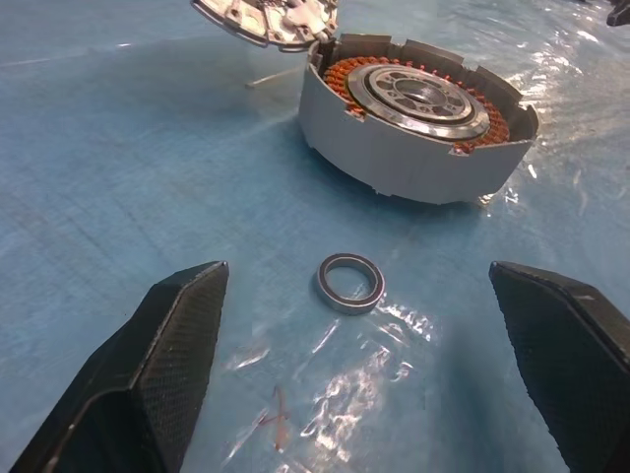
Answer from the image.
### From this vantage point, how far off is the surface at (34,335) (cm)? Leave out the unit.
9

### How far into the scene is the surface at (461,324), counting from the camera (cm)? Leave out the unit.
12

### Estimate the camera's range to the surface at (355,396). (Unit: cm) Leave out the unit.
10

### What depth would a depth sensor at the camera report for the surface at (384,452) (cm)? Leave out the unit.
9

